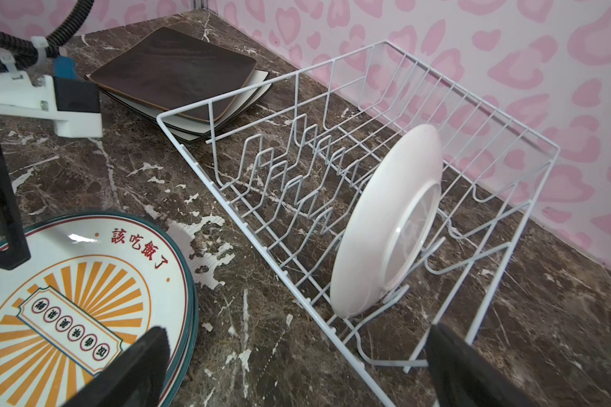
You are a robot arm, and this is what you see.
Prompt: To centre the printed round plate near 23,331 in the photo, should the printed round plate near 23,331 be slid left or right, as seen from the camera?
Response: right

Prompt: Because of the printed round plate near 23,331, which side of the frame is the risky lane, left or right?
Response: left

